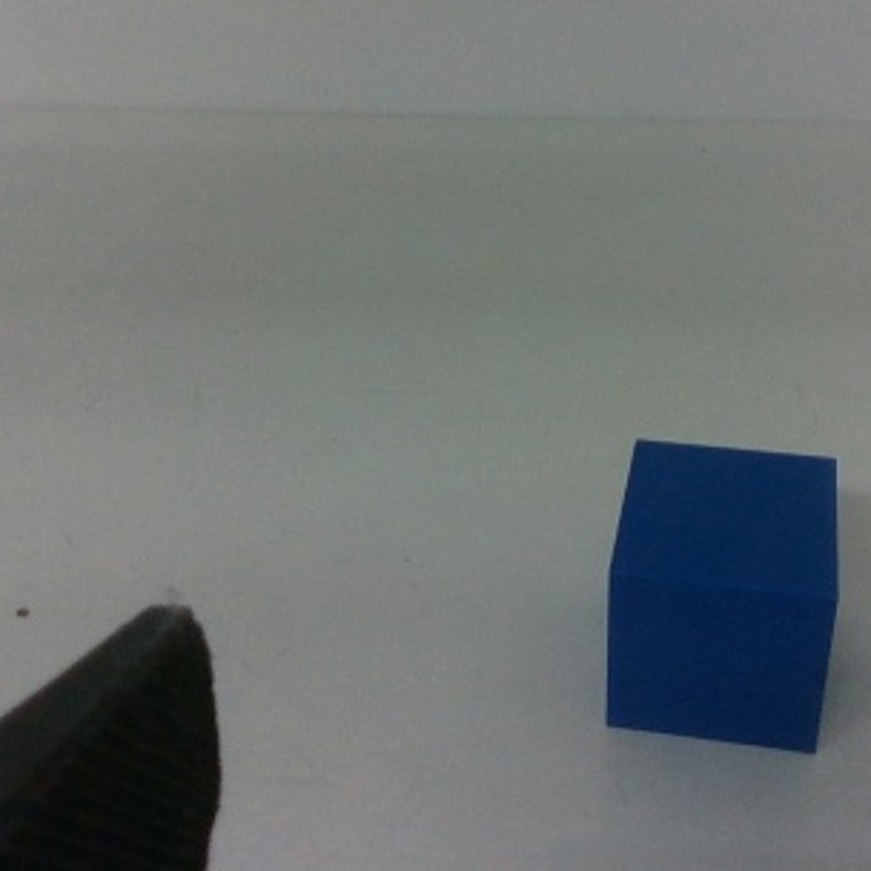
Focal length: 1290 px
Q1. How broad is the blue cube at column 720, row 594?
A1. 0.049 m

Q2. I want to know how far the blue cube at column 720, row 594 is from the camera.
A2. 0.277 m

